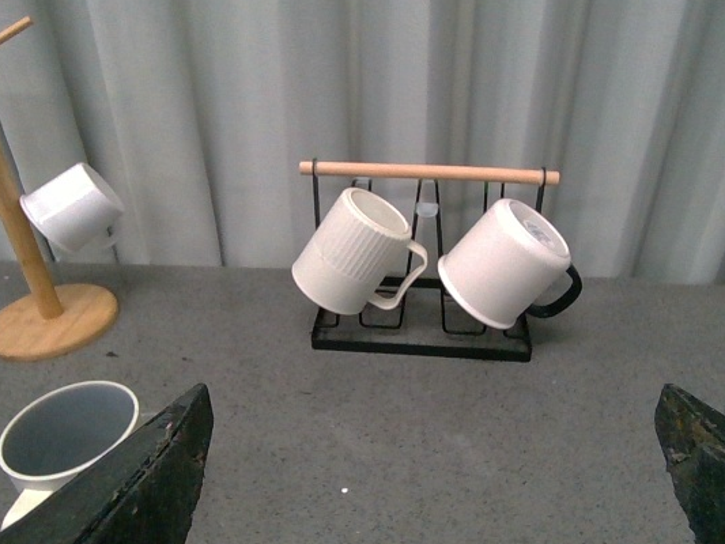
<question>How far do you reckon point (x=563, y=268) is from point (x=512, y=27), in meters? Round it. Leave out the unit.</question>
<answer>0.28</answer>
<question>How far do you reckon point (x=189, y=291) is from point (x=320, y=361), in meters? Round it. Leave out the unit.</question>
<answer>0.21</answer>
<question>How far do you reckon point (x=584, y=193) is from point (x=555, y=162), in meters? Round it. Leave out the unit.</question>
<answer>0.05</answer>
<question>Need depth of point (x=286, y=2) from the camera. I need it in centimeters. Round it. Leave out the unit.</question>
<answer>54</answer>
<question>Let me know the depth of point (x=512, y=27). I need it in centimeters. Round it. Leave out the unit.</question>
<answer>57</answer>
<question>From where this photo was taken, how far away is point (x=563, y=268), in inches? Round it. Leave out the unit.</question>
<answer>18</answer>
